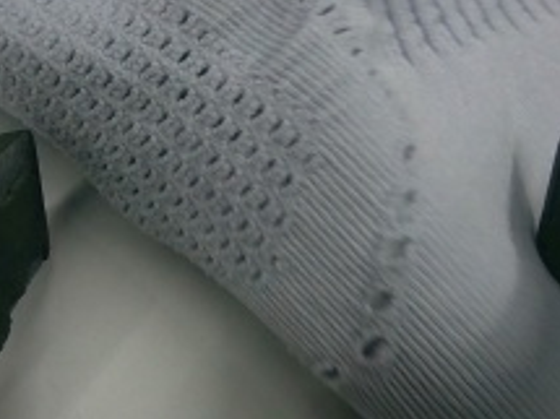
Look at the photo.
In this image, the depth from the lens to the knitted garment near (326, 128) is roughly 6.7 cm.
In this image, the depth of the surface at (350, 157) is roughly 6.7 cm.
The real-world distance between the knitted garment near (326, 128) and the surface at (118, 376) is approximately 5.6 cm.
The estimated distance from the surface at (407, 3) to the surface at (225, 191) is 3.9 cm.
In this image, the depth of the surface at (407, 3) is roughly 8.1 cm.
